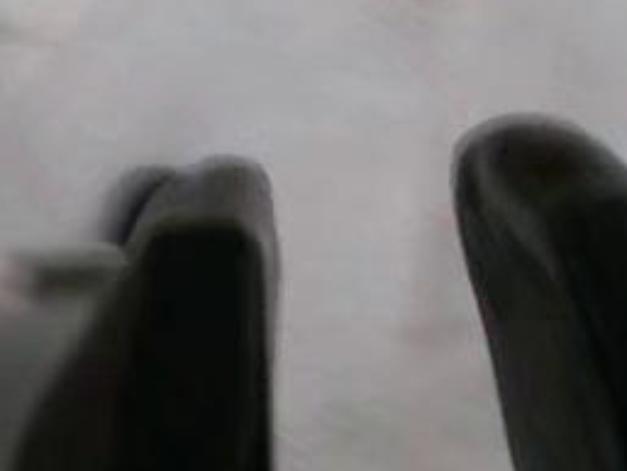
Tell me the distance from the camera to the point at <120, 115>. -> 62.6 cm
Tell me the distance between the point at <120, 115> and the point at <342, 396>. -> 23.4 cm
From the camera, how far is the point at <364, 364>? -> 66.0 cm
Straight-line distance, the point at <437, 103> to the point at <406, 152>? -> 3.8 cm
